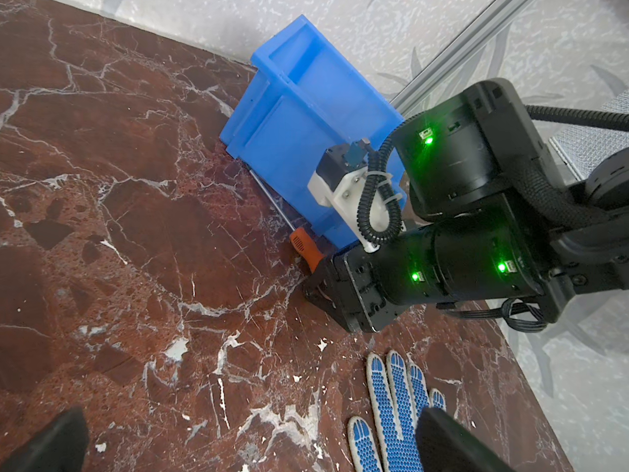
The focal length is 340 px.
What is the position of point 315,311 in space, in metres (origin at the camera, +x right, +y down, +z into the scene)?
(-0.003, 0.076, 0.375)

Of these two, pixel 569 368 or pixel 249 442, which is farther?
pixel 569 368

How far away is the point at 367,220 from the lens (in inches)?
11.39

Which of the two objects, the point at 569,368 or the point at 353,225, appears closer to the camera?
the point at 353,225

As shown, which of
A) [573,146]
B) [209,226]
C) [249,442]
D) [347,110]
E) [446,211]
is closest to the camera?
[446,211]

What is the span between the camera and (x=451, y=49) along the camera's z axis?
0.721 meters

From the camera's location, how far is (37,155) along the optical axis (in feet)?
0.800

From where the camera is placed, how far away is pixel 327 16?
552 mm

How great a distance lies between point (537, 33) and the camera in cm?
65.9

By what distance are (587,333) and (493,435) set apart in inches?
10.01

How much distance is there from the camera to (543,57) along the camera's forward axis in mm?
654

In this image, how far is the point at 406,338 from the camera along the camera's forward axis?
45.8cm

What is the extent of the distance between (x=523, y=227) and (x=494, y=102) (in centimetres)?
6.9

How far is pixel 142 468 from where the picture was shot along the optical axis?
20.8 centimetres

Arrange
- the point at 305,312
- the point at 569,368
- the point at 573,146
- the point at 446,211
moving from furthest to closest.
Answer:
the point at 569,368 → the point at 573,146 → the point at 305,312 → the point at 446,211

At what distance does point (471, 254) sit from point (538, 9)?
0.617 meters

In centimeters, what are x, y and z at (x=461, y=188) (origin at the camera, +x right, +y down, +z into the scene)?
(8.6, -2.7, 22.9)

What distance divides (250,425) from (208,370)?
54 millimetres

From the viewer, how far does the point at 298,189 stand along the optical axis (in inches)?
15.90

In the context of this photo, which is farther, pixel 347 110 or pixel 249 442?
pixel 347 110

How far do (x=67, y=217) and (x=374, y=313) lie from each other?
25.8cm

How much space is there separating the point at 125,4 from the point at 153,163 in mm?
234

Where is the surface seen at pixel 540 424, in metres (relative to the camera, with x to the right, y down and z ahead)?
(0.325, 0.262, 0.578)
